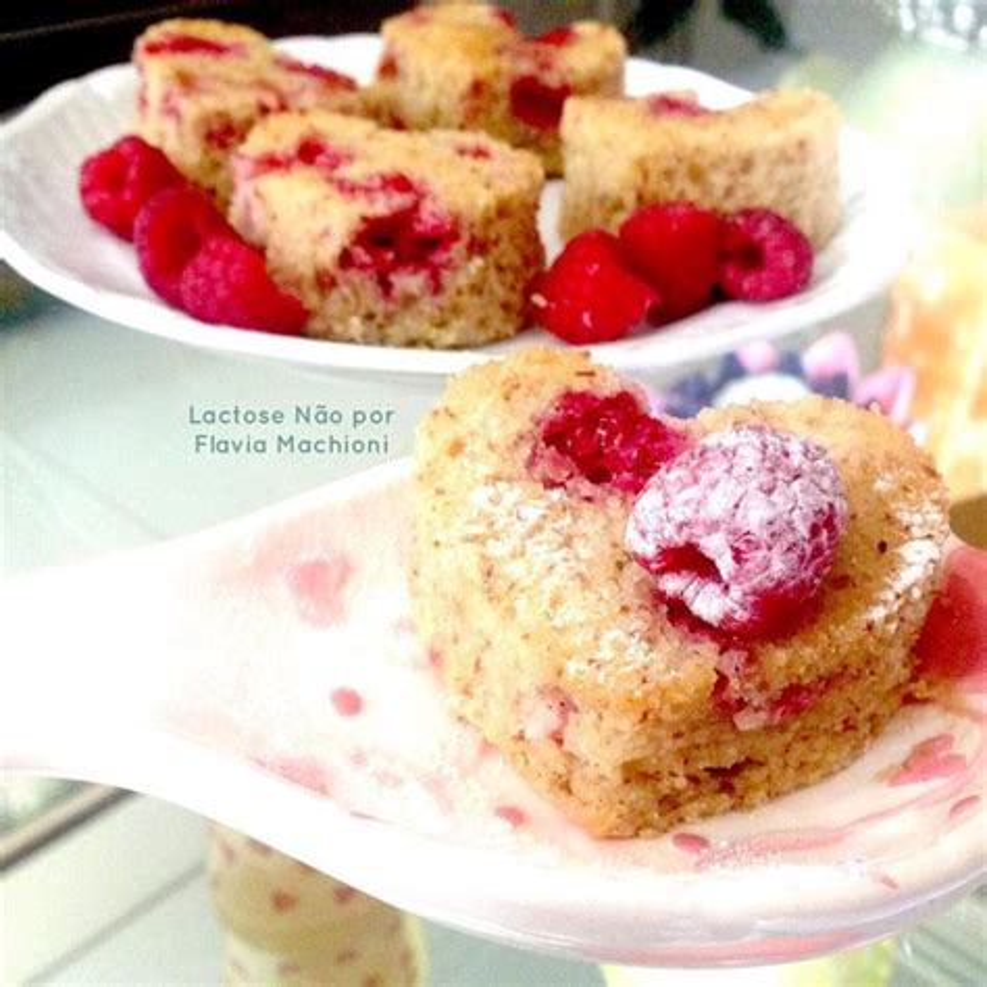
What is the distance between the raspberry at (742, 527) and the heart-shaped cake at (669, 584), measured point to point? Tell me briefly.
About 1.1 centimetres, straight-line.

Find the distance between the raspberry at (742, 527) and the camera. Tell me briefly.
About 23.6 centimetres from the camera.

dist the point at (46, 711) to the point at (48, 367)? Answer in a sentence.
I'd say 11.7 centimetres.

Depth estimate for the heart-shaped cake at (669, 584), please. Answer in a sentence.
The camera is 24.2 centimetres from the heart-shaped cake at (669, 584).

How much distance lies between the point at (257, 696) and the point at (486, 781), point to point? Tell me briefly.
Roughly 2.9 centimetres in a straight line.

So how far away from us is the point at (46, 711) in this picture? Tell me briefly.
Roughly 24.2 centimetres from the viewpoint.

